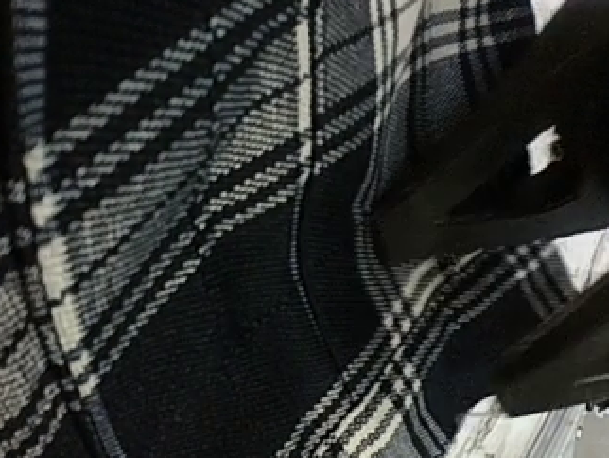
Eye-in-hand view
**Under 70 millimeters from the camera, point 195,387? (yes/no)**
No

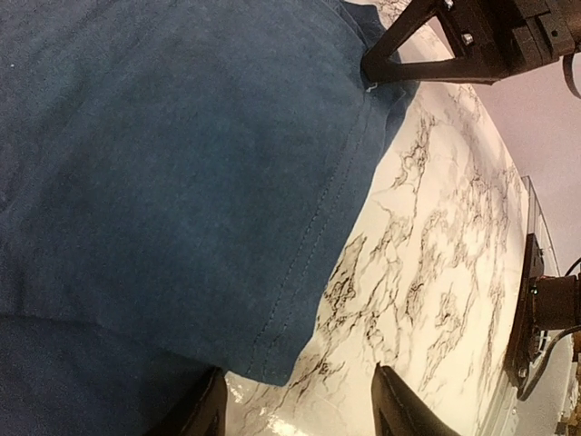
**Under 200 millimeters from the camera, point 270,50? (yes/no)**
Yes

